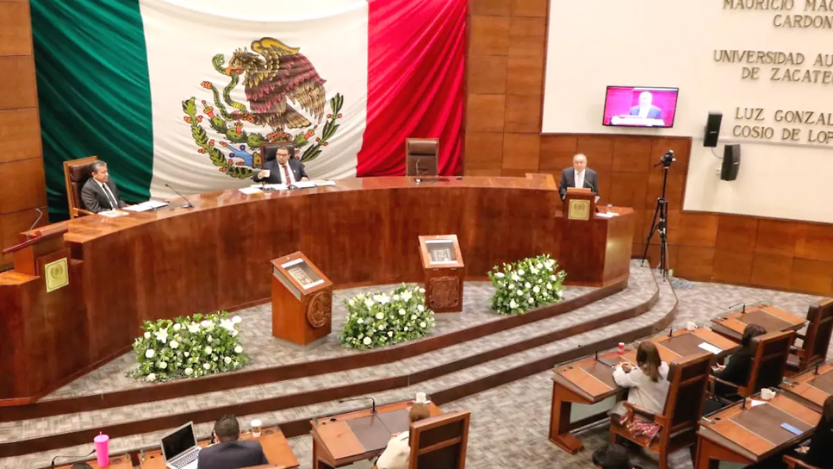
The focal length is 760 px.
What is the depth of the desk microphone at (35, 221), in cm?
711.3
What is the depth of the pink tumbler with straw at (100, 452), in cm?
407.8
